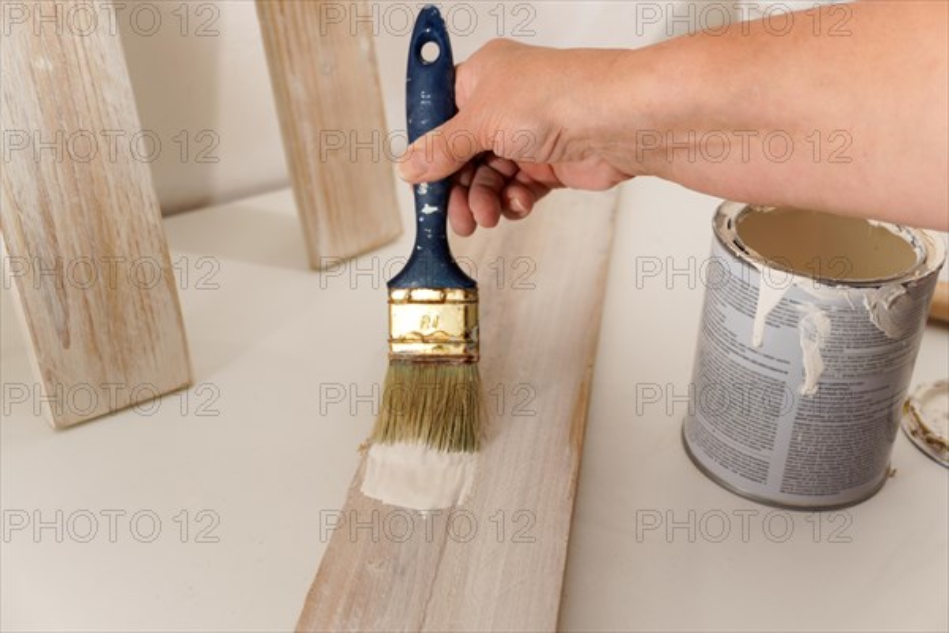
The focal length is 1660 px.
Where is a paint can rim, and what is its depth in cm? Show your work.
Location: (908, 235)
Edges: (712, 231), (943, 263)
Apparent span = sqrt((943 - 712)**2 + (263 - 231)**2) = 233 px
Actual span ~ 11.6 cm
Distance from the camera = focal length * actual span / apparent span = 1660 * 11.6 / 233 = 82.6 cm
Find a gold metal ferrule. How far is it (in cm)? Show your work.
Location: (434, 325)
Edges: (389, 323), (476, 326)
Apparent span = sqrt((476 - 389)**2 + (326 - 323)**2) = 87 px
Actual span ~ 4.6 cm
Distance from the camera = focal length * actual span / apparent span = 1660 * 4.6 / 87 = 87.8 cm
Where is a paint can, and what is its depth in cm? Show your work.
Location: (805, 352)
Edges: (771, 504), (837, 216)
Apparent span = sqrt((837 - 771)**2 + (504 - 216)**2) = 295 px
Actual span ~ 14.7 cm
Distance from the camera = focal length * actual span / apparent span = 1660 * 14.7 / 295 = 82.7 cm
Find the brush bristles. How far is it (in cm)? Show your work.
Location: (431, 405)
Edges: (383, 405), (480, 407)
Apparent span = sqrt((480 - 383)**2 + (407 - 405)**2) = 97 px
Actual span ~ 5.0 cm
Distance from the camera = focal length * actual span / apparent span = 1660 * 5.0 / 97 = 85.6 cm
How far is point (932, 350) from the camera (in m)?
0.99
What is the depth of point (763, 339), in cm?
81.0
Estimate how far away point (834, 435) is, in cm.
82.6
